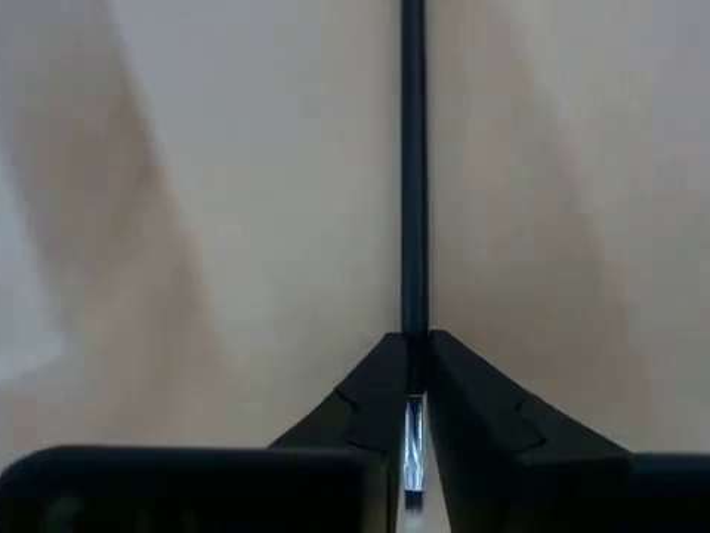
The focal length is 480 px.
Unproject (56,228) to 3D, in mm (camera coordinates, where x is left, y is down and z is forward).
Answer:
(83, -10, 136)

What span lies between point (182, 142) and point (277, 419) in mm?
73

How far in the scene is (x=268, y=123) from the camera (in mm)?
117

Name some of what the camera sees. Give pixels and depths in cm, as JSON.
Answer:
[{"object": "black-handled makeup brush", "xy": [411, 176], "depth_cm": 10.6}]

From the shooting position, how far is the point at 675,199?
92 mm

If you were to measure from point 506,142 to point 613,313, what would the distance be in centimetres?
4.2

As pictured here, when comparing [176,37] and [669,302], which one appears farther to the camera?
[176,37]

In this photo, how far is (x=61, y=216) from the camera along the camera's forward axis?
0.135 meters

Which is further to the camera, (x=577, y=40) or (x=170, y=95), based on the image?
(x=170, y=95)

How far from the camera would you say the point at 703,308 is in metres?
0.090

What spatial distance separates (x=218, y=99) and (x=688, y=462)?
11.9cm

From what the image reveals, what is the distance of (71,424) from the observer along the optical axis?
0.442 feet

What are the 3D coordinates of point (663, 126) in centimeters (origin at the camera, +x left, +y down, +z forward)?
(-6.1, -2.8, 9.2)

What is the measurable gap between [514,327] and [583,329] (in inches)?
0.55

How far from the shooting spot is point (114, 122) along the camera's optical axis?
130 mm

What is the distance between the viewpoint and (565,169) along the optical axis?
98mm

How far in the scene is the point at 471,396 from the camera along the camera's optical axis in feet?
0.240

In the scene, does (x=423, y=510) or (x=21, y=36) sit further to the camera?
(x=21, y=36)
